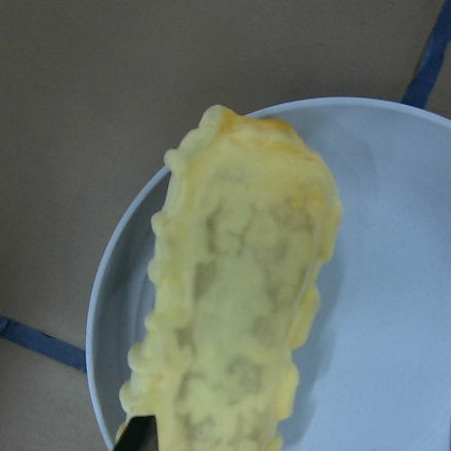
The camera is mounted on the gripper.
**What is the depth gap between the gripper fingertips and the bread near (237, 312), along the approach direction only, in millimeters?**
11

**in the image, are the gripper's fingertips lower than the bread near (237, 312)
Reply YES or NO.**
YES

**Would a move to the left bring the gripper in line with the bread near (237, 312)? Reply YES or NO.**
YES

